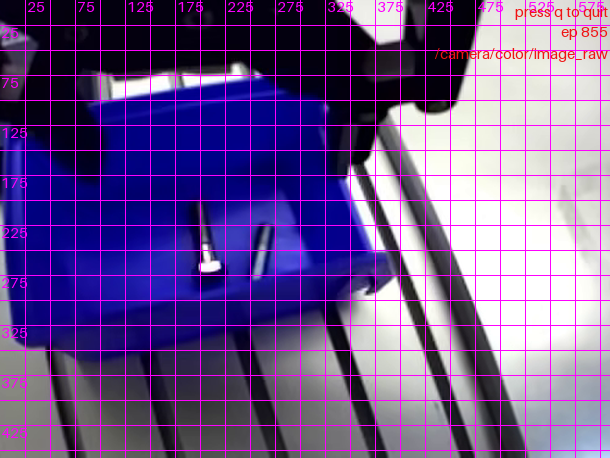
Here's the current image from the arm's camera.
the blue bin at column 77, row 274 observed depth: 22.9 cm.
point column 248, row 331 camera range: 24.0 cm.
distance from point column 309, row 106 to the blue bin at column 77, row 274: 15.3 cm.
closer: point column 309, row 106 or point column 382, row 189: Point column 309, row 106.
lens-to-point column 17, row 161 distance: 17.7 cm.
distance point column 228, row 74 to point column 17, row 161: 16.9 cm.
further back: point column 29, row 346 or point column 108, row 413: Point column 108, row 413.
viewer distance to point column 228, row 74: 30.7 cm.
